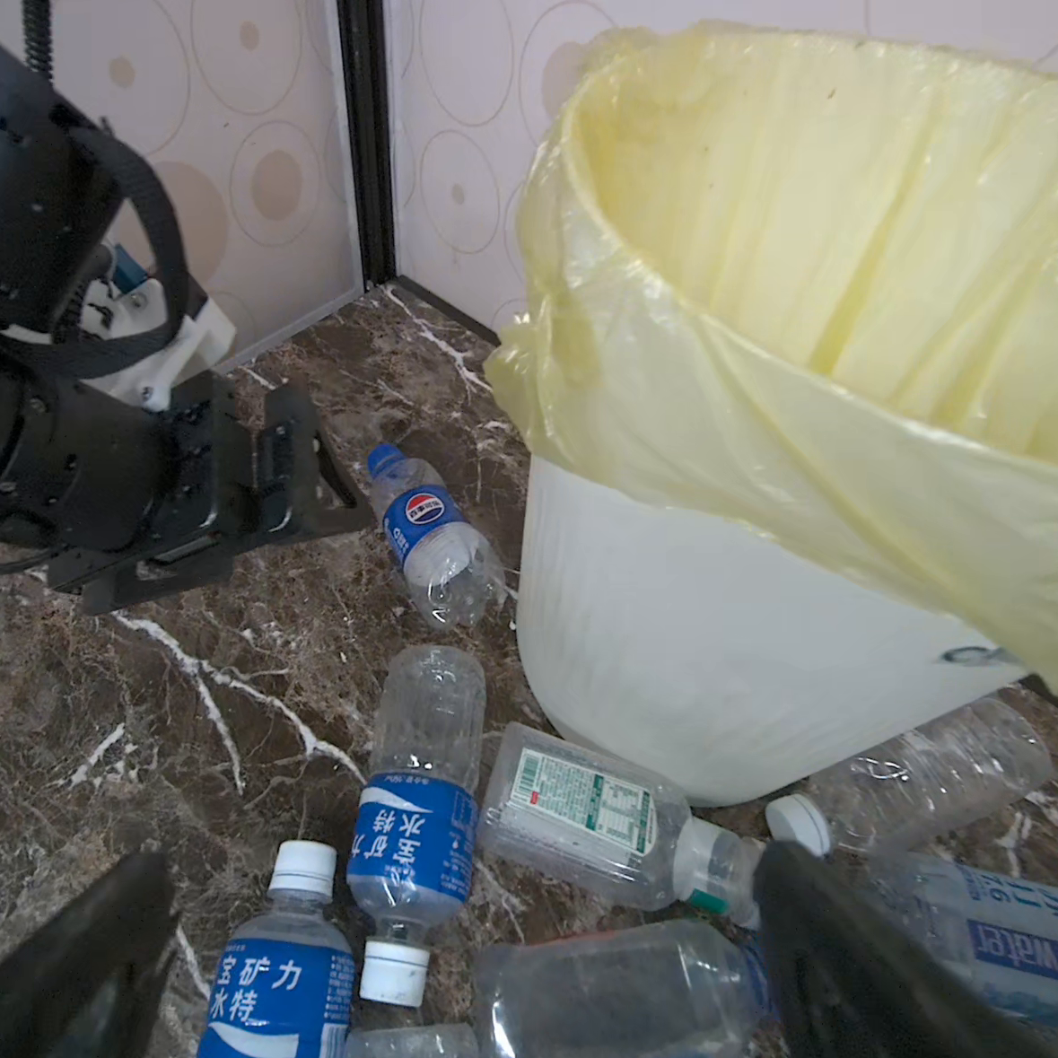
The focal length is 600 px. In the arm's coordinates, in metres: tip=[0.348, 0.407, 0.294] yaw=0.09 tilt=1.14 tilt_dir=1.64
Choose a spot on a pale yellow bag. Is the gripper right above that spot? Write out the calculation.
Pale yellow bag: at (816, 279)
Spot straight below the gripper: (439, 997)
Error right in the picture ≈ 0.208 m
Error up in the picture ≈ 0.298 m
Picture right, in the arm's axes = (cos(yaw), sin(yaw)) = (cos(0.09), sin(0.09)) = (0.996, 0.090)
Picture up, in the arm's axes = (-sin(yaw), cos(yaw)) = (-0.090, 0.996)
Move = error right * picture right + error up * picture up = 0.208 * (0.996, 0.090) + 0.298 * (-0.090, 0.996) = (0.180, 0.316) m
Goal = tip + move = (0.348, 0.407) + (0.180, 0.316) = (0.528, 0.723) m
Distance to move = sqrt(0.180^2 + 0.316^2) = 0.364 m
Lined up (within 0.02 m)? 0.364 >= 0.02, so no
